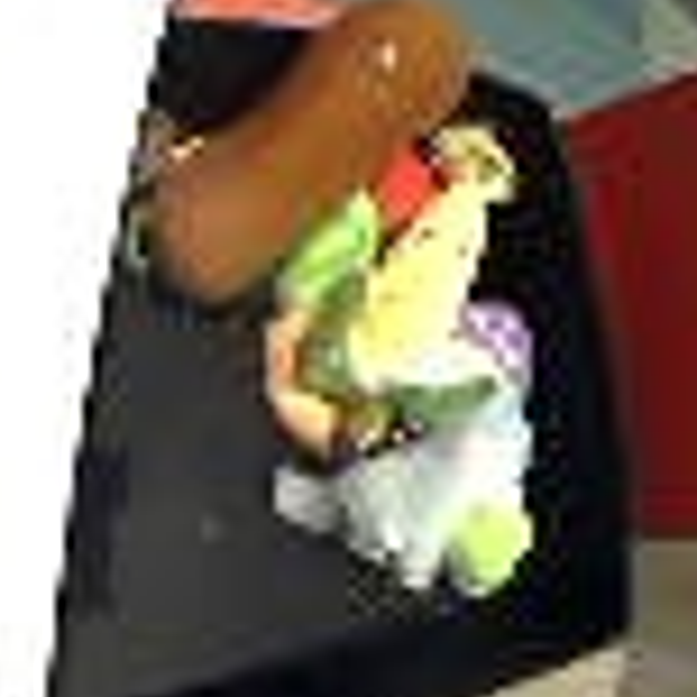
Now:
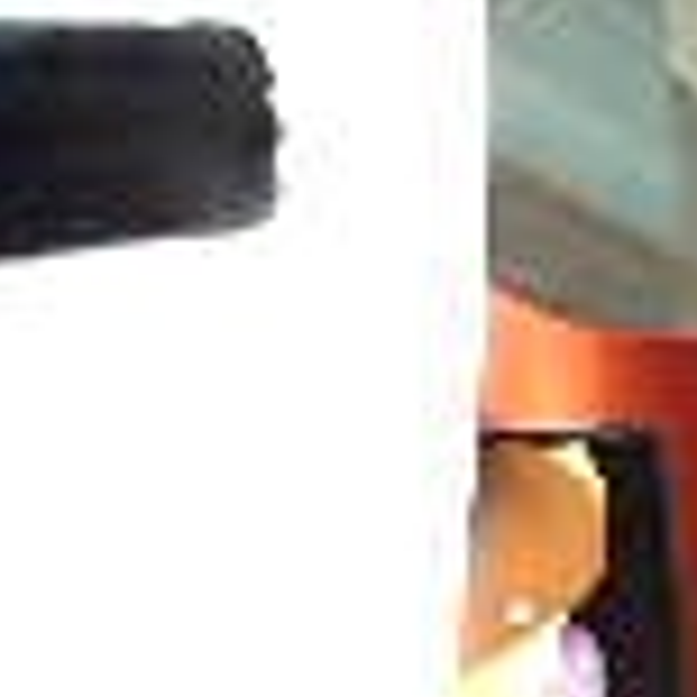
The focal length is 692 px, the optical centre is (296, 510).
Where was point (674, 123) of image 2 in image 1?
hidden
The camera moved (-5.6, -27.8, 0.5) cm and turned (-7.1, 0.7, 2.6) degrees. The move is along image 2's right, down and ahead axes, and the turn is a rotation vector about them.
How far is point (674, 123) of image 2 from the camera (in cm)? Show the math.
Match in image 1: hidden, so can't triangulate
Estimated depth ~ 133.5 cm
